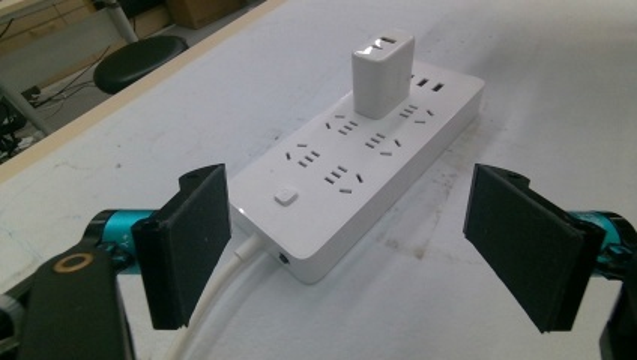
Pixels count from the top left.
What's the camera's distance to the surface at (389, 62) in cm?
about 22.2 centimeters
Which is further into the scene, the surface at (389, 278) or the surface at (367, 105)?
the surface at (367, 105)
Guess how far the surface at (353, 123) is from the lens. (in cm)
about 25.0 centimeters
What's the z-distance of the surface at (466, 309) from the camera in cm?
about 17.5 centimeters
For this photo, is the surface at (311, 117) or the surface at (537, 189) closer to the camera?
the surface at (537, 189)
Give the 3D distance separating the surface at (367, 105) and the surface at (311, 117). (in cm)
about 7.8 centimeters
